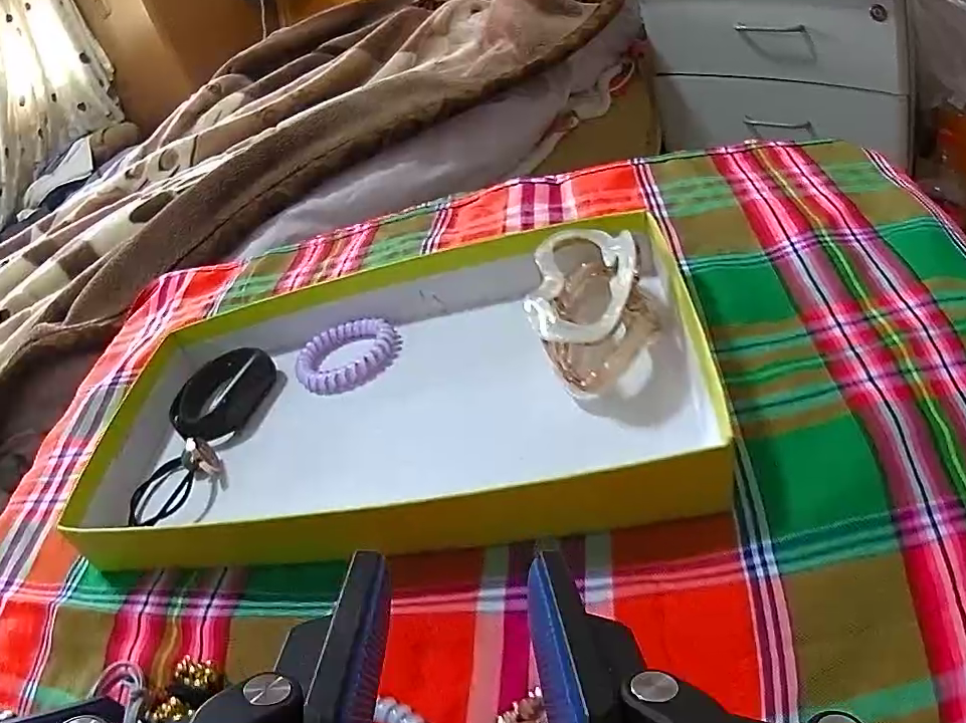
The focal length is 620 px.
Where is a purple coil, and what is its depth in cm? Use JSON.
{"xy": [316, 379], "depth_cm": 29.5}
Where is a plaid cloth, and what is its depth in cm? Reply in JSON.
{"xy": [941, 550], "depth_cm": 14.6}
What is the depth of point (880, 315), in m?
0.217
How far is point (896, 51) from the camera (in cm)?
52.1
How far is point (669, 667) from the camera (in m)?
0.157
